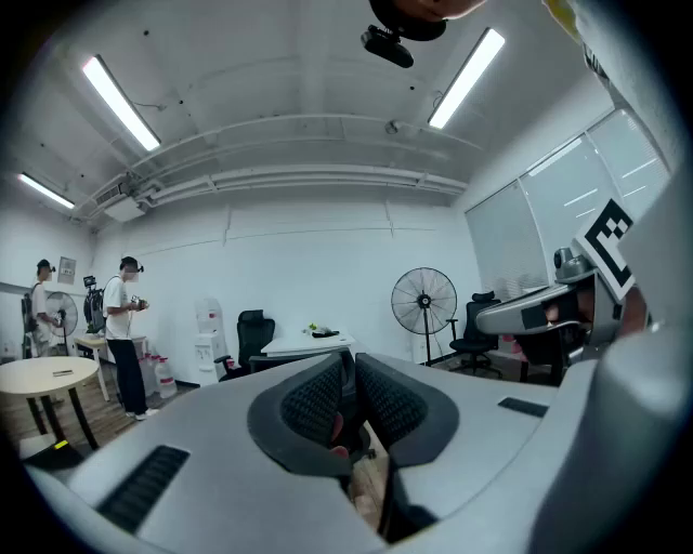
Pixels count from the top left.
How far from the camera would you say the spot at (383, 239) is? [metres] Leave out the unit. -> 2.77
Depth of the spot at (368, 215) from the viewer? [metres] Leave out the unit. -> 2.83
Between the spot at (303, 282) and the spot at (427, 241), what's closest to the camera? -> spot at (303, 282)
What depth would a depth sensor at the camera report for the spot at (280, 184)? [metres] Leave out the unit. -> 2.23
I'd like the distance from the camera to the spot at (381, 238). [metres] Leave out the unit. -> 2.77
